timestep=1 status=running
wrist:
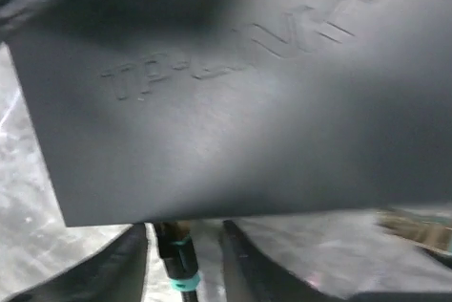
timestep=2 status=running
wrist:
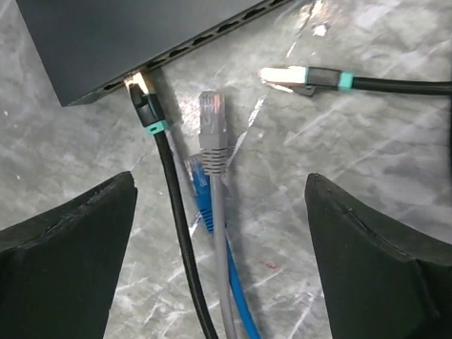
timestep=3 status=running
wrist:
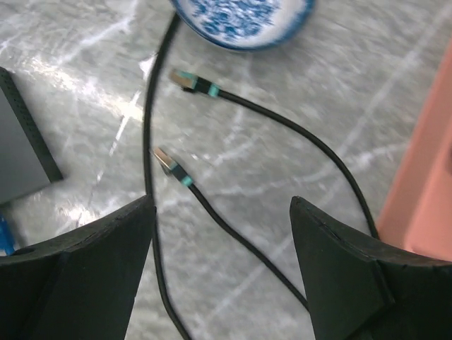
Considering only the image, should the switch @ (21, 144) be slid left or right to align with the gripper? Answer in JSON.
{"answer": "right"}
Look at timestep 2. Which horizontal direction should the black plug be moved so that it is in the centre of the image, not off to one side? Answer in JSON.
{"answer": "right"}
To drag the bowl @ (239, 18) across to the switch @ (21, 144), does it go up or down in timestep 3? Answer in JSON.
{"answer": "down"}
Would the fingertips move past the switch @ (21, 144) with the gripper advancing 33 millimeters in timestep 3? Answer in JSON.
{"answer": false}
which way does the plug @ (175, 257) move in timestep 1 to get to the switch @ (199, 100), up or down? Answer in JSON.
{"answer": "up"}
